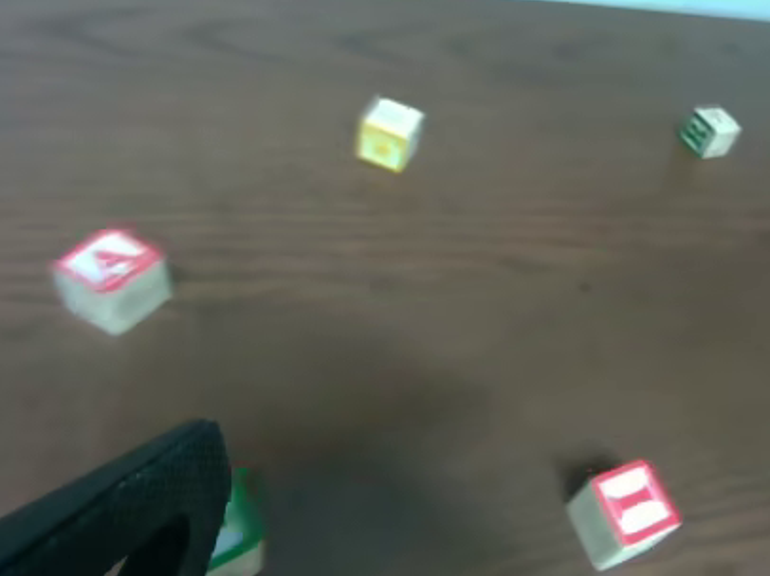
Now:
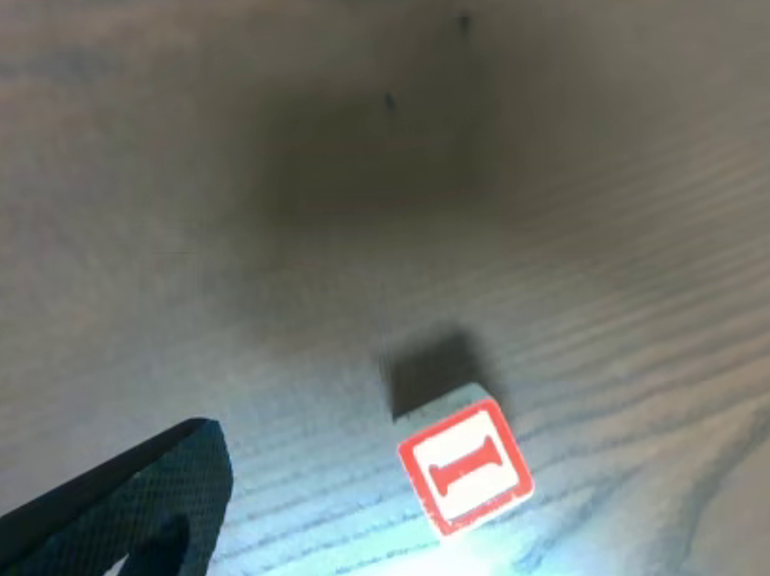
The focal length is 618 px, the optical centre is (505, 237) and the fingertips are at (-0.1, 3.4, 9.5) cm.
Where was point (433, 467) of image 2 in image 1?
[612, 497]
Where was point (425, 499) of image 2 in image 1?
[610, 520]
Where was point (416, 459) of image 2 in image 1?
[601, 491]
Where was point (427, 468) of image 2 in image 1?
[608, 498]
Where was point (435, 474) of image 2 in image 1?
[614, 502]
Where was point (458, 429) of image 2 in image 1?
[626, 476]
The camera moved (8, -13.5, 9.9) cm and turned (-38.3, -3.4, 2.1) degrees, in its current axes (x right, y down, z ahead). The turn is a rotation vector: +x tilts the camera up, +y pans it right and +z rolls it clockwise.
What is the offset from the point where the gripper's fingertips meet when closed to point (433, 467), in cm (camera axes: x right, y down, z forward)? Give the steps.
Match in image 1: (612, 497)
Lens distortion: small
Without the rotation = (612, 497) rotated by (38.3, 3.4, -2.1) degrees = (648, 62)
Parallax in y = 62 - 467 = -405 px
Pixels from centre = 62 - 237 = -175 px
Depth = (focal length * move down - pixels from centre * move ahead) / parallax = (618 * (-13.5) - (-175) * 9.9) / (-405) = (-8343 - (-1732.5)) / (-405) = -6610.5 / (-405) = 16.3 cm
Right of the camera = (x - centre x) * depth / focal length = (433 - 505) * 16.3 / 618 = -1.9 cm
Down from the camera = (y - centre y) * depth / focal length = (467 - 237) * 16.3 / 618 = 6.1 cm
Offset = (right, down, depth) - fingertips = (-1.9, 6.1, 16.3) - (-0.1, 3.4, 9.5) = (-1.8, 2.7, 6.8) cm
Would the fingertips close on that exact spot? no
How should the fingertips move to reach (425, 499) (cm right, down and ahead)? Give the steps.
Match in image 1: (610, 520)
Lens distortion: small
Without the rotation = (610, 520) rotated by (38.3, 3.4, -2.1) degrees = (644, 83)
Parallax in y = 83 - 499 = -416 px
Pixels from centre = 83 - 237 = -154 px
Depth = (focal length * move down - pixels from centre * move ahead) / parallax = (618 * (-13.5) - (-154) * 9.9) / (-416) = (-8343 - (-1524.6)) / (-416) = -6818.4 / (-416) = 16.4 cm
Right of the camera = (x - centre x) * depth / focal length = (425 - 505) * 16.4 / 618 = -2.1 cm
Down from the camera = (y - centre y) * depth / focal length = (499 - 237) * 16.4 / 618 = 7.0 cm
Offset = (right, down, depth) - fingertips = (-2.1, 7.0, 16.4) - (-0.1, 3.4, 9.5) = (-2.0, 3.6, 6.9) cm
Would the fingertips close on that exact spot? no
